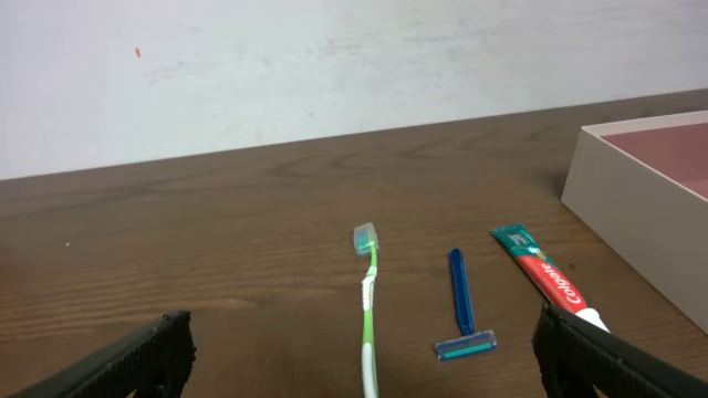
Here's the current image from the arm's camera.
which way to nudge the arm for the toothpaste tube, left or right
Answer:
right
How far to the left or right of where the gripper is pointing is the toothbrush located at (365, 232)? Answer in cm. Digits only. Use signs: + is right.
Answer:
1.0
How far does the hand need to go straight ahead to be even with the toothbrush located at (365, 232)? Answer in cm. Digits only.
Answer:
25.0
